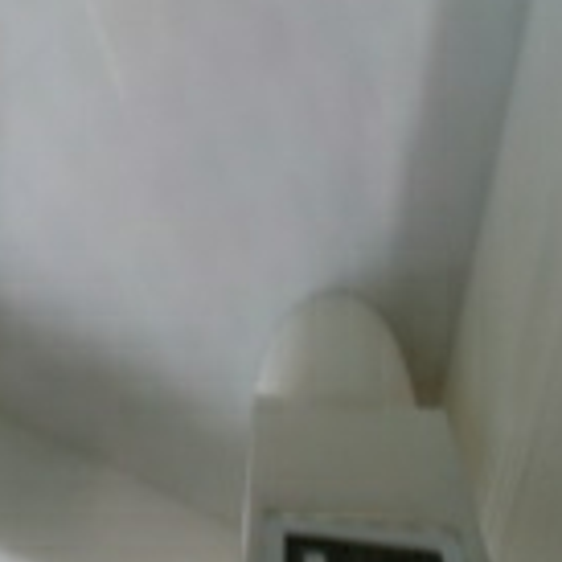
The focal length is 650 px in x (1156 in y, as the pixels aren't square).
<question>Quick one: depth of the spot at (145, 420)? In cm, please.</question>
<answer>about 13.2 cm</answer>
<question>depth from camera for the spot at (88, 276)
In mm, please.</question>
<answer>about 126 mm</answer>
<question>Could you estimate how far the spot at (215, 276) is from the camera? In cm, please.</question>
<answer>about 12.8 cm</answer>
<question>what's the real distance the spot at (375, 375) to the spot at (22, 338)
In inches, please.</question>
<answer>about 2.8 in</answer>
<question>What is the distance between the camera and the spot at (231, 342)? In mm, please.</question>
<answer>about 130 mm</answer>
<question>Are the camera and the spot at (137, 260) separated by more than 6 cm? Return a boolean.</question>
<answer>true</answer>
